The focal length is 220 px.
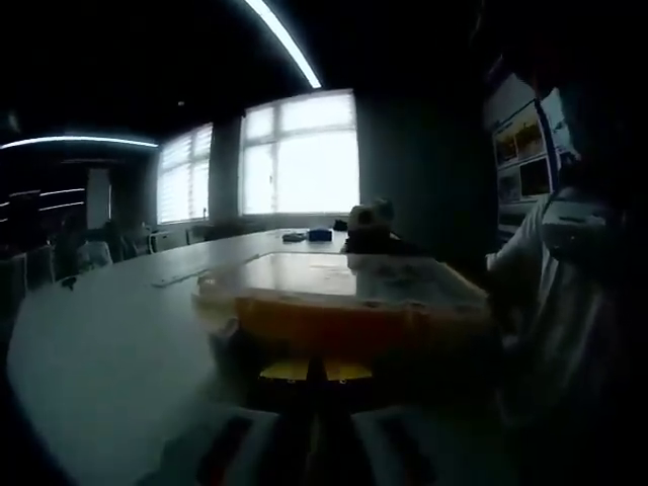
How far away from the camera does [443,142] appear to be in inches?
84.41

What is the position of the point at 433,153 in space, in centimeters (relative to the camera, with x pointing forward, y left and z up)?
(221.8, -138.9, 129.5)

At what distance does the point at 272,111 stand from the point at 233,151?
892 mm

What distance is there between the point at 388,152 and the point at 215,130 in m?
2.92

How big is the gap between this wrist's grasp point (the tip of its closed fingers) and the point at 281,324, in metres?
0.02

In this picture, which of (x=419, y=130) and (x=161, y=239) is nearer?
(x=419, y=130)

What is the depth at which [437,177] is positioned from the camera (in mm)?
2271

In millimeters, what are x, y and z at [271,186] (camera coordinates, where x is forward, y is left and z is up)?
(2939, 741, 1008)

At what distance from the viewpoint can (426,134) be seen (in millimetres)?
2186

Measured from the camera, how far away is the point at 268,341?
0.414 ft

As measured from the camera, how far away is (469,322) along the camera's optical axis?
0.348ft

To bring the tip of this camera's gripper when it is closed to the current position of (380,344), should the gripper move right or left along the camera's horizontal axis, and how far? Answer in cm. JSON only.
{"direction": "right", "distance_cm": 3.5}

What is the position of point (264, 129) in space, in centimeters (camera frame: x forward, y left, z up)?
(279.2, 89.2, 194.9)

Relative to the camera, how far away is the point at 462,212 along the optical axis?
2265mm

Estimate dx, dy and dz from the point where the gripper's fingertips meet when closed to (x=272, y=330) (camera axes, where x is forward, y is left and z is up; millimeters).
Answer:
(1, 29, 5)

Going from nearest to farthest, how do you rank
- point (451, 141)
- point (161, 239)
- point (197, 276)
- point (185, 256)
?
point (197, 276), point (185, 256), point (451, 141), point (161, 239)

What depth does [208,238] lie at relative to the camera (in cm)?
332.2

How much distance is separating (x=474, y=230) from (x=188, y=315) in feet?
9.68

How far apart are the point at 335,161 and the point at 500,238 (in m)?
2.40

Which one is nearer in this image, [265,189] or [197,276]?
[197,276]

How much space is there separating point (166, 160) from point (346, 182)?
3944mm

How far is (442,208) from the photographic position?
233.7 centimetres

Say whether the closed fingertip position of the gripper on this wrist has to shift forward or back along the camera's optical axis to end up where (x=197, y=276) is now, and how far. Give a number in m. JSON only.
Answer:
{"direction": "forward", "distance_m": 0.370}

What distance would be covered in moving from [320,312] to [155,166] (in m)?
5.45

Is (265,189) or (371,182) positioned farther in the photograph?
(265,189)

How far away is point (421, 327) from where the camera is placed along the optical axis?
4.32 inches

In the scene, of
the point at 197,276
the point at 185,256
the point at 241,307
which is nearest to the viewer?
the point at 241,307
